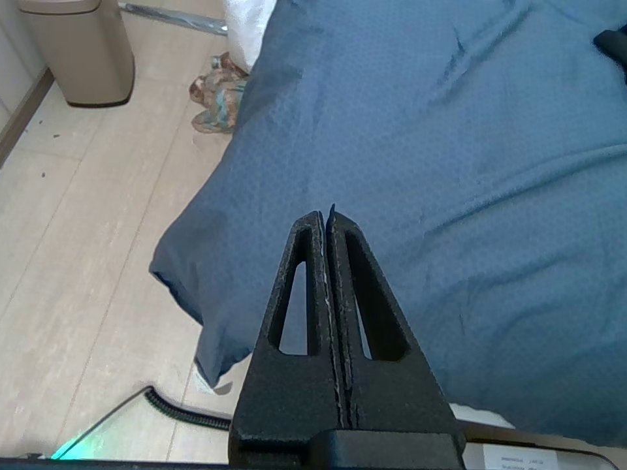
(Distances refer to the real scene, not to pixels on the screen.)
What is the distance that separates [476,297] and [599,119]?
20.0cm

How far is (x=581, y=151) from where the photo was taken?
0.37 metres

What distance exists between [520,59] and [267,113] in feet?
0.81

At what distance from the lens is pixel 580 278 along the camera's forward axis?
333mm

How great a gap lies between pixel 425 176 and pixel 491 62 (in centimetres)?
15.0

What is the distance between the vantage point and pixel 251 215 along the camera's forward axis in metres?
0.34

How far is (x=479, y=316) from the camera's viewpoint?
0.33m

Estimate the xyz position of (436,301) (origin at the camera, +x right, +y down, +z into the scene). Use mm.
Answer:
(92, 50, 327)

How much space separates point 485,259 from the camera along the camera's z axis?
1.080ft

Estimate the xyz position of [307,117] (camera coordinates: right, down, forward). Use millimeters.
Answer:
(-5, -94, 345)

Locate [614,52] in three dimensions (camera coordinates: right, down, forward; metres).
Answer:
(0.287, -0.174, 0.428)

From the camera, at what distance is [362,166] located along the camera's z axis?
33.6cm

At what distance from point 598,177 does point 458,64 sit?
150 millimetres

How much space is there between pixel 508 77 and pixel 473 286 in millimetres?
200

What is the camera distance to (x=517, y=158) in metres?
0.36

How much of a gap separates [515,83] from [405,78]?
104 millimetres

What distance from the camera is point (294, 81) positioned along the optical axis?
0.36 m

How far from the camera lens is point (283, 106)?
1.145 feet
